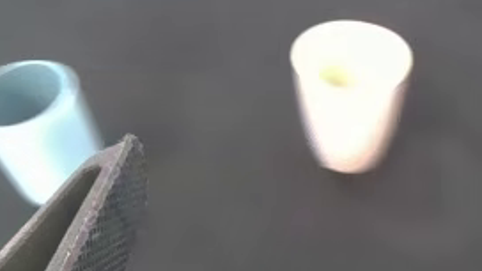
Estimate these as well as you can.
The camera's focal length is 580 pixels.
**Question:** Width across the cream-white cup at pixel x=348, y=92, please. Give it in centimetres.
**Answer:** 8.0 centimetres.

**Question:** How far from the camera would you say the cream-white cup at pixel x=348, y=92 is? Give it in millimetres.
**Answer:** 394 millimetres.

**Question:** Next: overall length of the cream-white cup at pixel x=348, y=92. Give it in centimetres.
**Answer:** 11.7 centimetres.

